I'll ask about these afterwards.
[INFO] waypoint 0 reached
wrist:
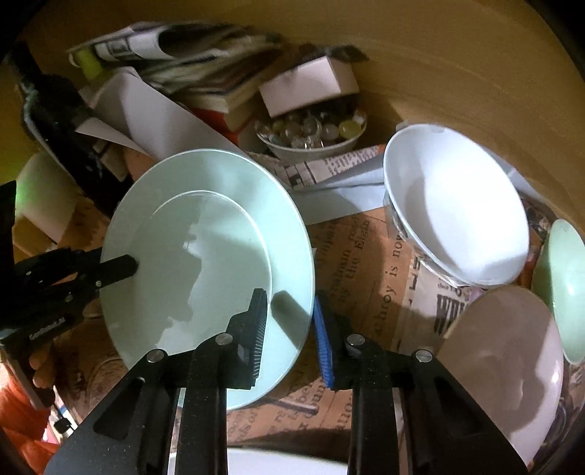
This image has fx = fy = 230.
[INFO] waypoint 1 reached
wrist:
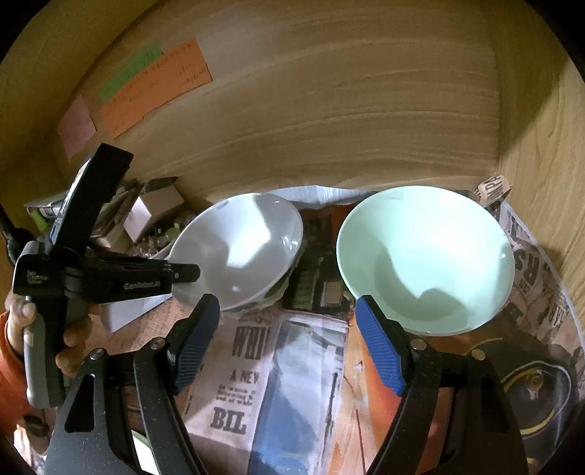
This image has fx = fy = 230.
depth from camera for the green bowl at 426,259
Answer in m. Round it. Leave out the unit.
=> 0.18
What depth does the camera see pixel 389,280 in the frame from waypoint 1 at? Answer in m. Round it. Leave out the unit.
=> 0.18
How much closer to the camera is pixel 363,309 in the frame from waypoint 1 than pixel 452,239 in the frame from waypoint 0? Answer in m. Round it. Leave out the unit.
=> 0.05
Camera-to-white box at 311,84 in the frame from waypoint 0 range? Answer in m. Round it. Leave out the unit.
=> 0.14
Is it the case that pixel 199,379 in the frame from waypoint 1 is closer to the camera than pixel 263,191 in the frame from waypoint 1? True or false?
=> True.
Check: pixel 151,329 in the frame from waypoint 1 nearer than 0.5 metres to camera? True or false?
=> True.
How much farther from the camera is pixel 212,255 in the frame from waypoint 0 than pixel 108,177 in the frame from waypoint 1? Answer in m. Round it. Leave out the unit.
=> 0.05
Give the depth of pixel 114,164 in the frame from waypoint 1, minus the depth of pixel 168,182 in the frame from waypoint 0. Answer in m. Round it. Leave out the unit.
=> -0.04
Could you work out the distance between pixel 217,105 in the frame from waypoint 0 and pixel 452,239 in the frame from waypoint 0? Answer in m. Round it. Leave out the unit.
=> 0.23
